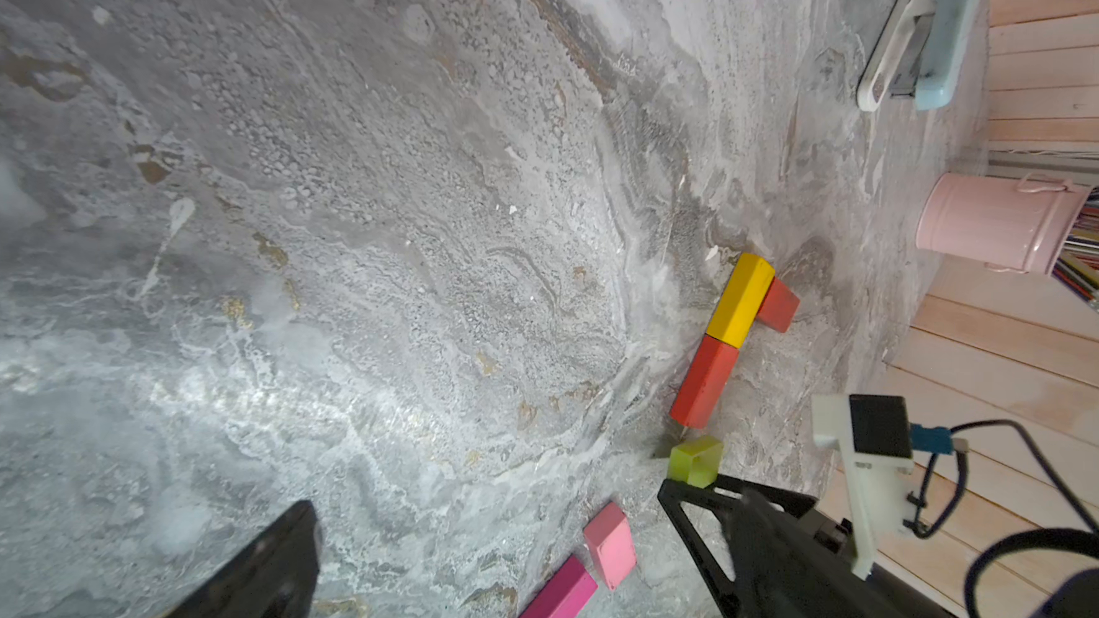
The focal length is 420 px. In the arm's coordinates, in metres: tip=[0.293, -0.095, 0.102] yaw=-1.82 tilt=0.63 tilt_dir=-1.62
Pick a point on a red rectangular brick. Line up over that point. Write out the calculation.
Red rectangular brick: pixel (704, 381)
Where the gripper would land: (395, 348)
Gap right in the image ≈ 0.199 m
Gap up in the image ≈ -0.082 m
Image right, in the arm's axes = (cos(yaw), sin(yaw)) = (cos(-1.82), sin(-1.82)) = (-0.247, -0.969)
Image up, in the arm's axes = (-sin(yaw), cos(yaw)) = (0.969, -0.247)
Move = gap right × image right + gap up × image up = 0.199 × (-0.247, -0.969) + (-0.082) × (0.969, -0.247) = (-0.129, -0.173) m
Goal = tip + move = (0.293, -0.095) + (-0.129, -0.173) = (0.164, -0.268) m
Length of the move = √((-0.129)² + (-0.173)²) = 0.216 m
Lined up already (within 0.02 m)? 0.216 ≥ 0.02, so no
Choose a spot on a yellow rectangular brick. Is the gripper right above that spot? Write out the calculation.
Yellow rectangular brick: pixel (741, 308)
Where the gripper would land: (395, 348)
Gap right in the image ≈ 0.227 m
Gap up in the image ≈ -0.037 m (as if seen from straight overhead; perspective puts the point's pixel above the landing spot)
Image right, in the arm's axes = (cos(yaw), sin(yaw)) = (cos(-1.82), sin(-1.82)) = (-0.247, -0.969)
Image up, in the arm's axes = (-sin(yaw), cos(yaw)) = (0.969, -0.247)
Move = gap right × image right + gap up × image up = 0.227 × (-0.247, -0.969) + (-0.037) × (0.969, -0.247) = (-0.092, -0.211) m
Goal = tip + move = (0.293, -0.095) + (-0.092, -0.211) = (0.201, -0.306) m
Length of the move = √((-0.092)² + (-0.211)²) = 0.230 m
Lined up (within 0.02 m)? 0.230 ≥ 0.02, so no
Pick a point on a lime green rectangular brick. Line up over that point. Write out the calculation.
Lime green rectangular brick: pixel (695, 460)
Where the gripper would land: (395, 348)
Gap right in the image ≈ 0.188 m
Gap up in the image ≈ -0.133 m
Image right, in the arm's axes = (cos(yaw), sin(yaw)) = (cos(-1.82), sin(-1.82)) = (-0.247, -0.969)
Image up, in the arm's axes = (-sin(yaw), cos(yaw)) = (0.969, -0.247)
Move = gap right × image right + gap up × image up = 0.188 × (-0.247, -0.969) + (-0.133) × (0.969, -0.247) = (-0.175, -0.149) m
Goal = tip + move = (0.293, -0.095) + (-0.175, -0.149) = (0.118, -0.244) m
Length of the move = √((-0.175)² + (-0.149)²) = 0.230 m
Lined up already (within 0.02 m)? 0.230 ≥ 0.02, so no
